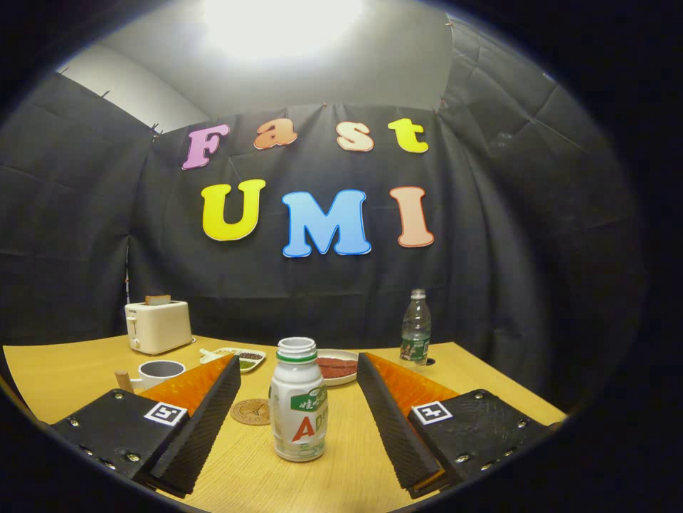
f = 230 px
1. what is distance of the divided dish at pixel <251, 359> to the camera
Reply in plain English.
From the viewpoint of this photo, the divided dish at pixel <251, 359> is 0.515 metres away.
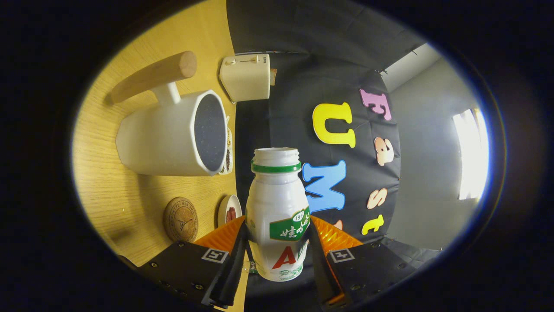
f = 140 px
2. what is distance of the round cork coaster at pixel <180, 219> to the camera
Reply in plain English.
From the viewpoint of this photo, the round cork coaster at pixel <180, 219> is 0.162 metres away.
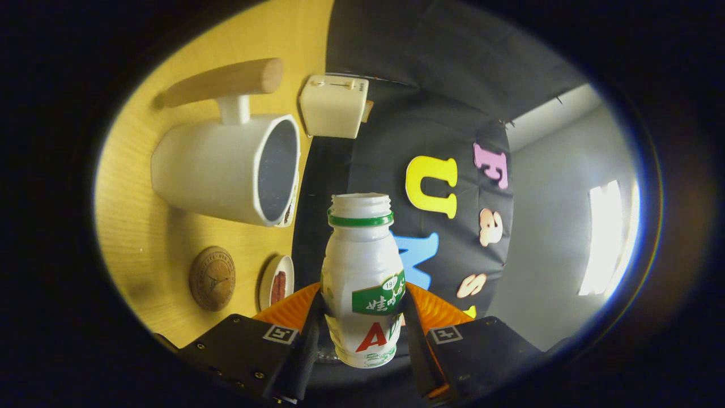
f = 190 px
3. what is distance of pixel <411, 248> to the camera
Reply in plain English.
From the viewpoint of this photo, pixel <411, 248> is 0.855 metres away.
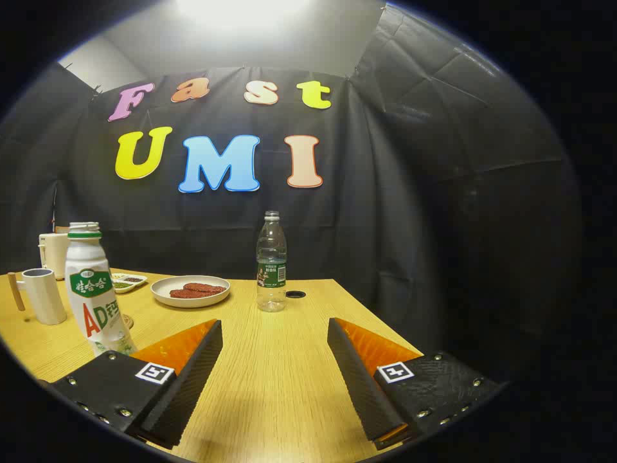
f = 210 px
4. what is distance of the wooden table at pixel <274, 386> to the camera
Reply in plain English.
From the viewpoint of this photo, the wooden table at pixel <274, 386> is 0.165 metres away.
